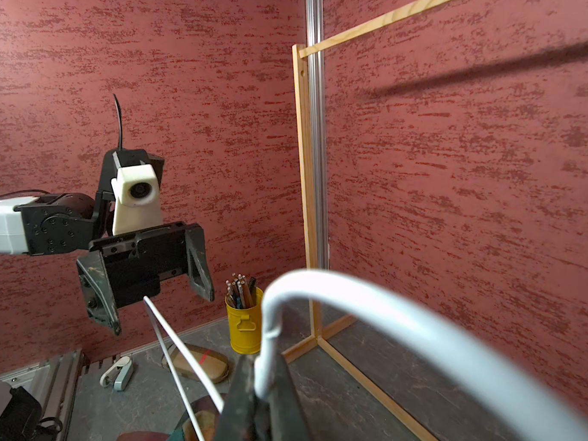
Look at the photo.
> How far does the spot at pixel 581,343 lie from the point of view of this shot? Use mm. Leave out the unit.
461
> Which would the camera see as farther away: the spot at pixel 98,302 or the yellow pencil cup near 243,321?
yellow pencil cup near 243,321
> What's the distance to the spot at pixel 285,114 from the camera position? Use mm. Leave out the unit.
814
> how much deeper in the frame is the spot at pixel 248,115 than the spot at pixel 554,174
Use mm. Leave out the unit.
321
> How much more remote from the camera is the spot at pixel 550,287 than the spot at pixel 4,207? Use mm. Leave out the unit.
187
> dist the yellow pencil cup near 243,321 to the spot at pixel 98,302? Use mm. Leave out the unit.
413
